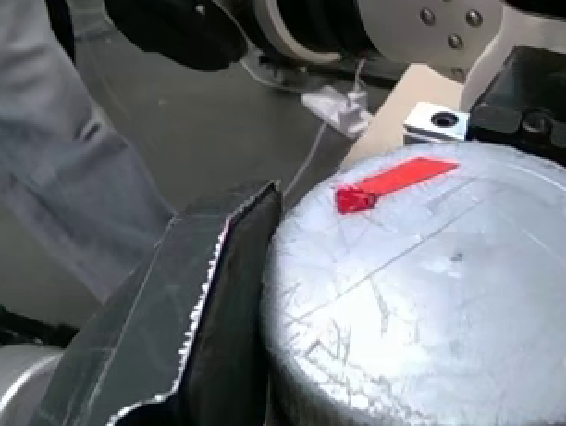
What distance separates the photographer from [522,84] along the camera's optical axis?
137 mm

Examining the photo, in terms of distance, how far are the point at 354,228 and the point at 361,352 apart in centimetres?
1.7

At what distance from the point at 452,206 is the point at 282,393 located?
2.9 cm

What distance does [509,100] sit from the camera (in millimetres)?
135

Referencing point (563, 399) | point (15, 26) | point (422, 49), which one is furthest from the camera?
point (15, 26)

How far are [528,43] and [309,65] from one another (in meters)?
0.191

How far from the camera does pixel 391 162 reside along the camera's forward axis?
0.312 ft

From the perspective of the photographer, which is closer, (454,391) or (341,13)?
(454,391)

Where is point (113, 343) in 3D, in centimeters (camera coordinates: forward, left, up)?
(6.8, 1.5, -1.1)

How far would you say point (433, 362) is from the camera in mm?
73

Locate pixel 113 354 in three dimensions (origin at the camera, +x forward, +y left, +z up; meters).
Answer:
(0.067, 0.014, -0.012)

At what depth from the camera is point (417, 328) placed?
0.247 feet

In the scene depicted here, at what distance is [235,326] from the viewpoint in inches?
2.98

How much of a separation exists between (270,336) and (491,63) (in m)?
0.104

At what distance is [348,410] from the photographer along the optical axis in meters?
0.072

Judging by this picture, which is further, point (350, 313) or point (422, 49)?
point (422, 49)

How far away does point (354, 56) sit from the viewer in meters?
0.301

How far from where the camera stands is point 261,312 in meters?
0.082

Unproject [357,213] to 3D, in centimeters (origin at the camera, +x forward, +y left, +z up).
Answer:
(8.8, -0.9, 0.0)

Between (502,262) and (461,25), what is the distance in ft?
0.644

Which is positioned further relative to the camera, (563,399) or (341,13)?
(341,13)

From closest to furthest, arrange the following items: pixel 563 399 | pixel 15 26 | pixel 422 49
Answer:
pixel 563 399
pixel 422 49
pixel 15 26
